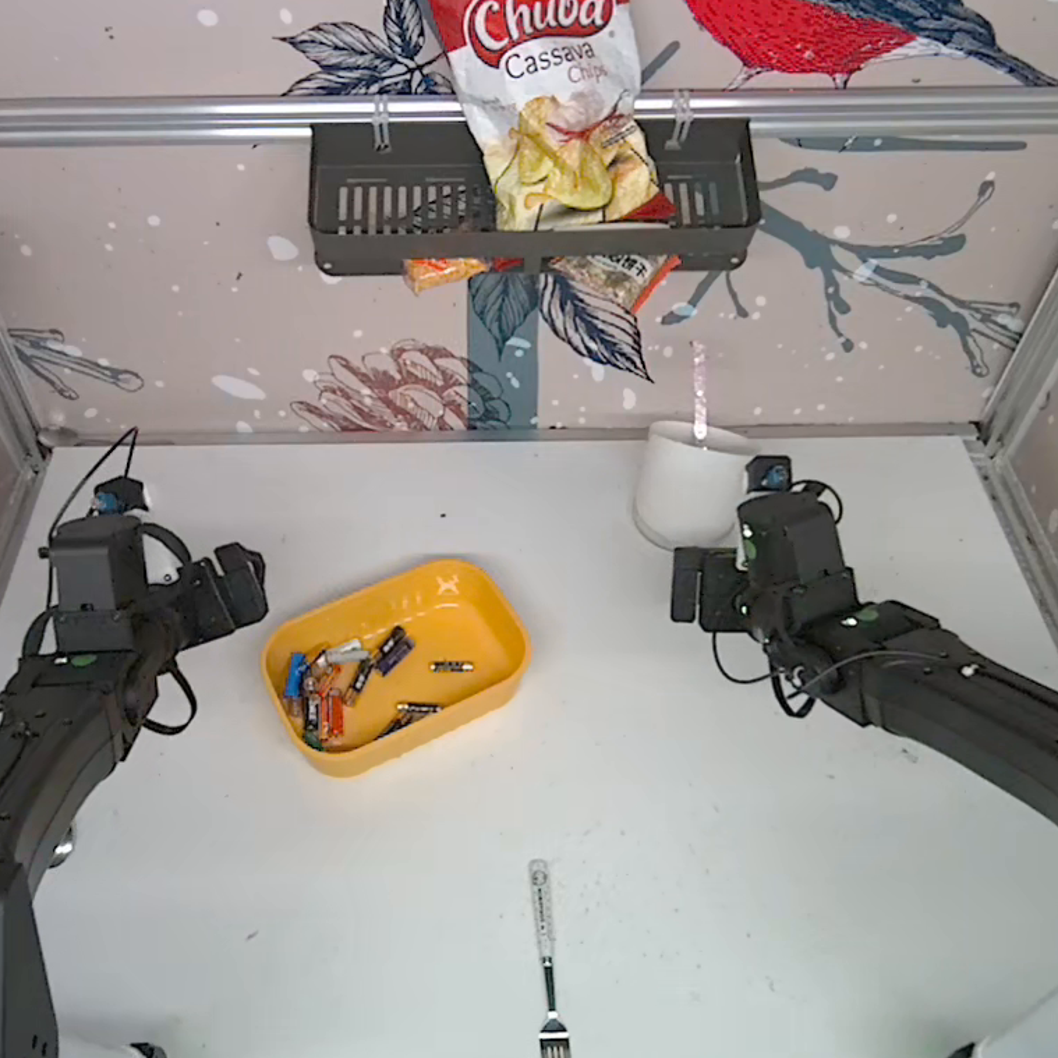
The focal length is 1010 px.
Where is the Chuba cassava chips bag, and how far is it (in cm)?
(537, 27), 83.3 cm
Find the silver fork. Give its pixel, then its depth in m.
(555, 1046), 0.801 m
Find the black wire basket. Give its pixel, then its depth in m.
(409, 205), 1.084 m
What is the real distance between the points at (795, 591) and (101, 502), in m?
0.526
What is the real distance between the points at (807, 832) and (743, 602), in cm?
25.8
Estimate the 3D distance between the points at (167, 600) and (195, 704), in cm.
8.6
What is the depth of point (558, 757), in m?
0.985
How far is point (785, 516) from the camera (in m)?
0.705
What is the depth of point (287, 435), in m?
1.277
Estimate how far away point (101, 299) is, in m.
1.127
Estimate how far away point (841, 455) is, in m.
1.256
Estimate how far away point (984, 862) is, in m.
0.910
